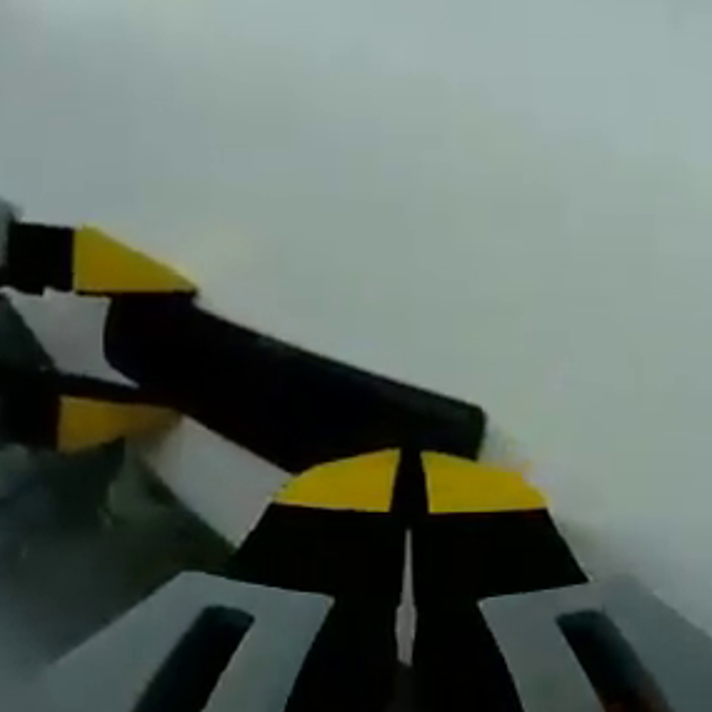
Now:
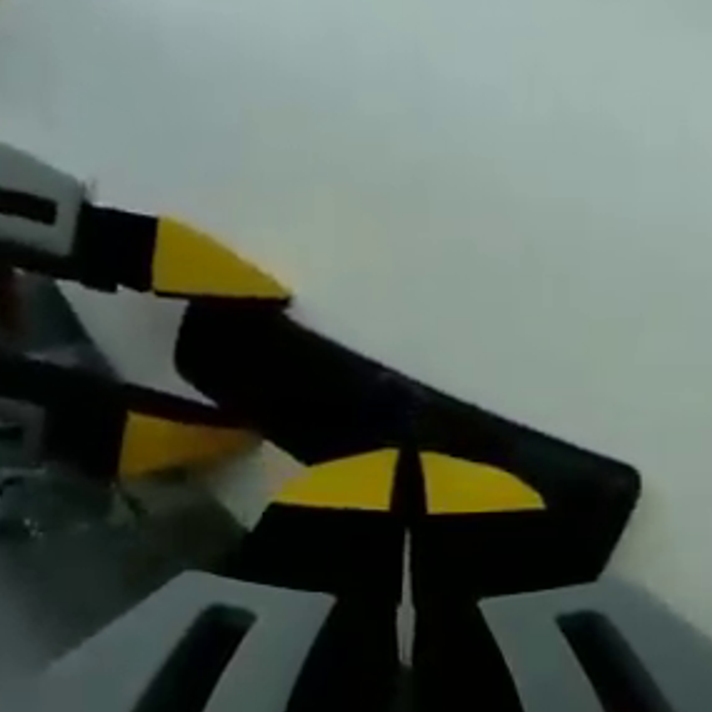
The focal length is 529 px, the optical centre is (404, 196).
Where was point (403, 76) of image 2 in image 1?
[283, 70]
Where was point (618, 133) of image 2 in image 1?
[469, 97]
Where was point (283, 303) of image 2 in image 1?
[191, 295]
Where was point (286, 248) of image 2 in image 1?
[194, 237]
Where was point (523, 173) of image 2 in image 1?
[386, 144]
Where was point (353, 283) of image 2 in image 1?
[250, 261]
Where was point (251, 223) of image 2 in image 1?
[165, 218]
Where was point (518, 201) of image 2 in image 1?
[382, 169]
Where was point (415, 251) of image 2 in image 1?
[298, 225]
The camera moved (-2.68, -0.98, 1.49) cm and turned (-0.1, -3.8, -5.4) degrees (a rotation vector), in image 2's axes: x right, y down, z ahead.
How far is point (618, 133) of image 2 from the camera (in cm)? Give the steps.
Same point in image 1: (469, 97)
Lens distortion: too large to triangulate
Depth ≈ 13.6 cm
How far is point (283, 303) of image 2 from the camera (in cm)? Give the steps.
Same point in image 1: (191, 295)
Lens distortion: too large to triangulate
Depth ≈ 16.5 cm
